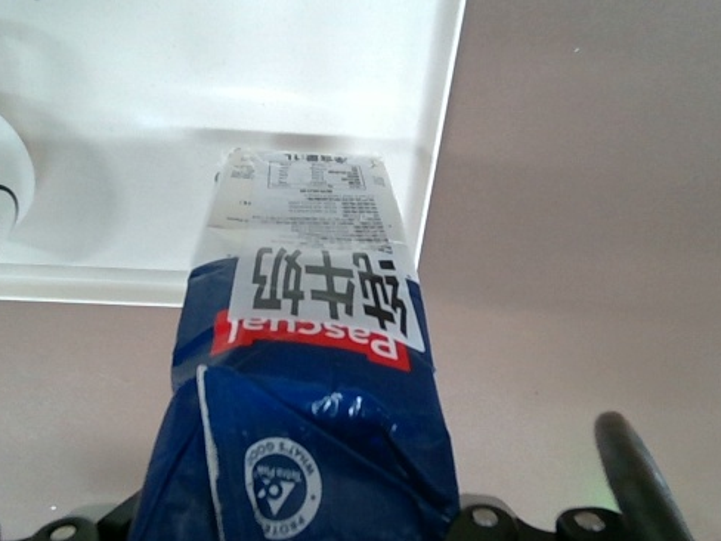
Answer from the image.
Pick the nearer of the point at column 5, row 345 and the tray at column 232, row 14. Answer in JSON. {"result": "tray at column 232, row 14"}
What's the as-the-crow-flies distance from the tray at column 232, row 14 to the point at column 563, row 86? Answer in inches. Answer in JSON. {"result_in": 6.7}
Find the distance between the point at column 334, row 356 and the point at column 147, row 299. Answer in inches. Answer in JSON. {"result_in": 9.8}
Is the point at column 179, row 136 less than 9 inches away from where the picture was taken? Answer in JSON. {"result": false}
Q: distance between the point at column 5, row 345 and the point at column 501, row 74? Answer in inches. Answer in JSON. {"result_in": 13.6}
Tell me the distance from the viewpoint to the point at column 334, row 356. Answer in inches. Answer in JSON. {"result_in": 5.0}
how far away is the point at column 179, row 136 from the point at column 374, row 388
Answer in inches. Answer in JSON. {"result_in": 8.6}
Can you tell if the point at column 147, row 299 is closer to the camera than the point at column 563, row 86? Answer in JSON. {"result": false}
